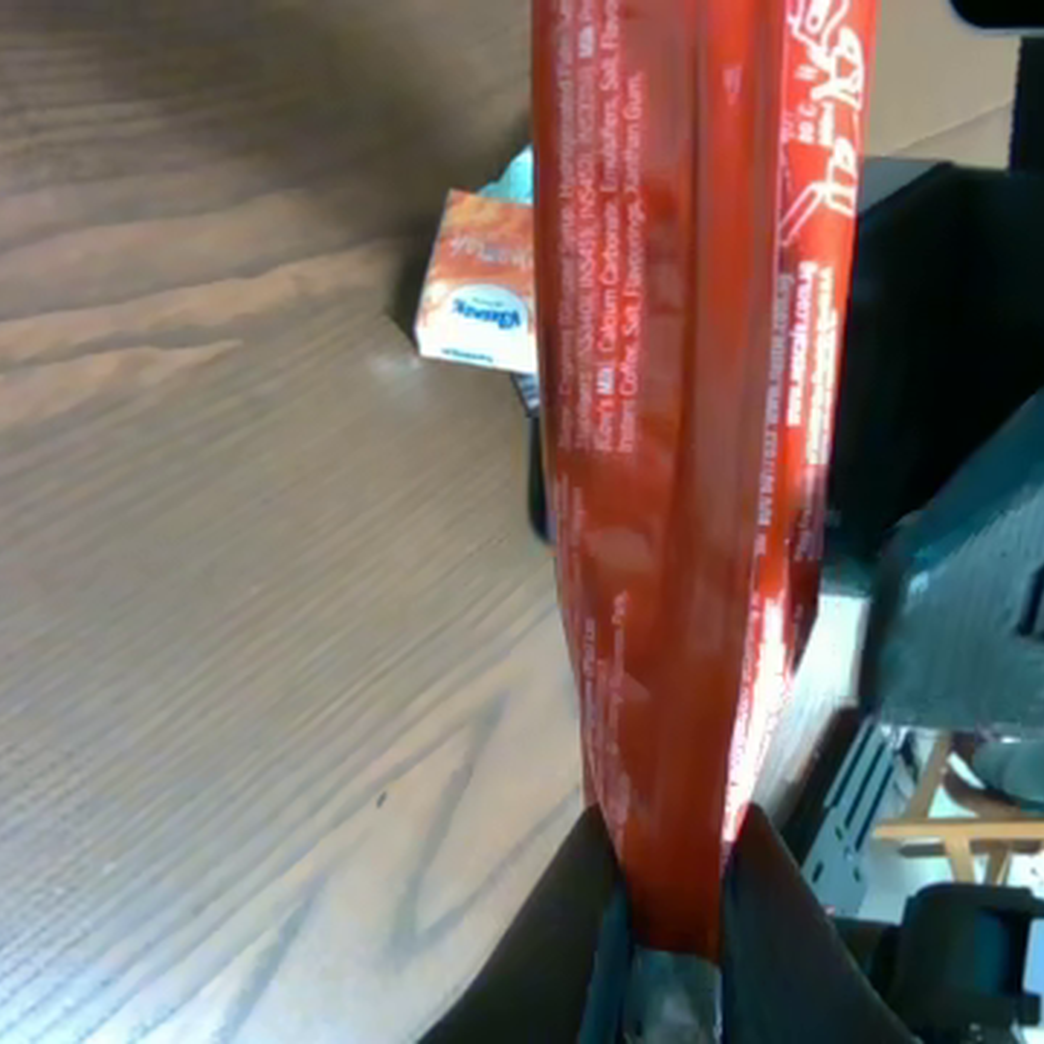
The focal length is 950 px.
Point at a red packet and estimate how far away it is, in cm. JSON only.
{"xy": [697, 97], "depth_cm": 6.7}
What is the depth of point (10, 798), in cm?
26.7
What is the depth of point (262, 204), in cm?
36.3
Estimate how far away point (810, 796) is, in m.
0.597
